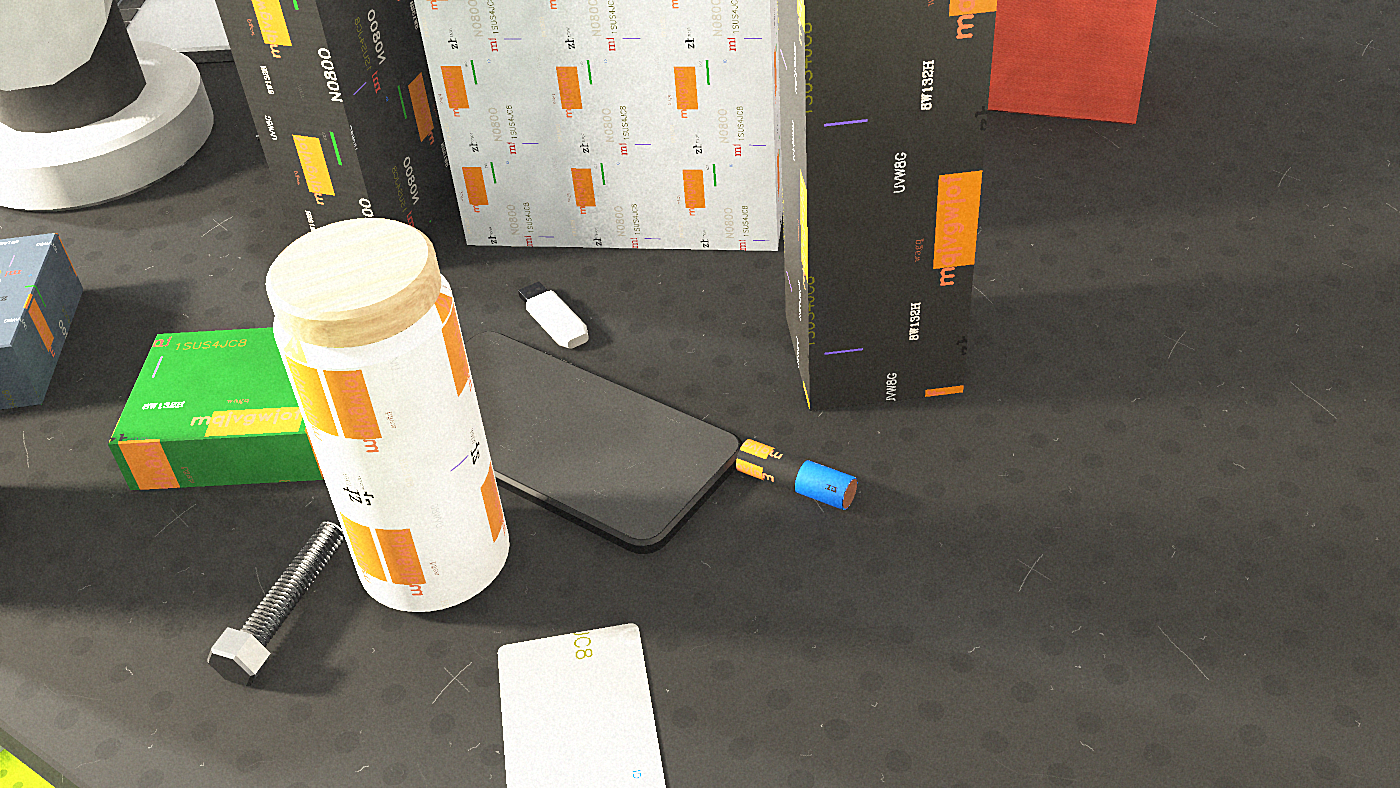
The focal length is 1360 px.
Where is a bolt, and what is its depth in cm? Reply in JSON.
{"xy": [253, 637], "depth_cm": 50.6}
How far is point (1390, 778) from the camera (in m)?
0.453
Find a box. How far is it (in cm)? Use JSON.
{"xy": [213, 415], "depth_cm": 58.3}
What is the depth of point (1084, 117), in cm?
76.7
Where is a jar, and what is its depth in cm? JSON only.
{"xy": [390, 410], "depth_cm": 45.7}
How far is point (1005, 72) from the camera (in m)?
0.764
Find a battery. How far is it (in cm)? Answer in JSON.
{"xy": [796, 474], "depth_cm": 55.8}
